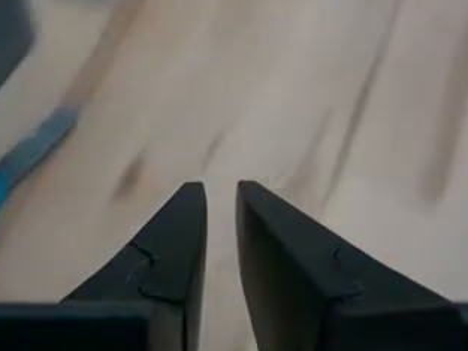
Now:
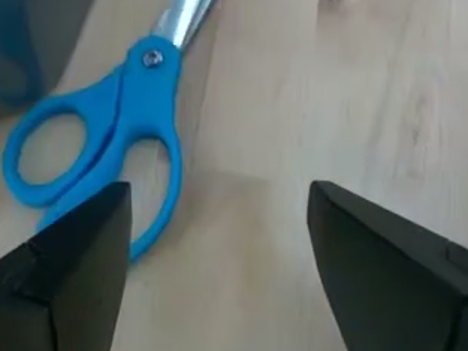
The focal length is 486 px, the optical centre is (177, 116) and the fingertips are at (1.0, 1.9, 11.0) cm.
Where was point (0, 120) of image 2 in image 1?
out of view
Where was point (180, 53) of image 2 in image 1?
out of view
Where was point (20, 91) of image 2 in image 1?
out of view
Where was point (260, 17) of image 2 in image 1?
[70, 183]
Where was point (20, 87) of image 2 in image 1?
out of view
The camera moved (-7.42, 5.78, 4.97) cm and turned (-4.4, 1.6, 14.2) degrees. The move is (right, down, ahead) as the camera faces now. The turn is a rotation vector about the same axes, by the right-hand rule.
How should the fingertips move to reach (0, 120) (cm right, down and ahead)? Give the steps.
In image 1: out of view, so can't triangulate
Depth by eye: about 15.9 cm
Right of the camera = (x - centre x) * depth / focal length = (0 - 177) * 15.9 / 486 = -5.8 cm
Down from the camera = (y - centre y) * depth / focal length = (120 - 116) * 15.9 / 486 = 0.1 cm
From the fingertips = (right, down, depth) - fingertips = (-5.8, 0.1, 15.9) - (1.0, 1.9, 11.0) = (-6.8, -1.8, 4.9) cm
If I closed now, would that point be between the fingertips? no
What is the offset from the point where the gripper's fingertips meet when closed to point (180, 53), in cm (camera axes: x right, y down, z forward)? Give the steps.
In image 1: out of view, so can't triangulate
Depth by eye: about 15.6 cm
Right of the camera = (x - centre x) * depth / focal length = (180 - 177) * 15.6 / 486 = 0.1 cm
Down from the camera = (y - centre y) * depth / focal length = (53 - 116) * 15.6 / 486 = -2.0 cm
From the fingertips = (right, down, depth) - fingertips = (0.1, -2.0, 15.6) - (1.0, 1.9, 11.0) = (-0.9, -3.9, 4.6) cm
If I closed now, would that point be between the fingertips? no
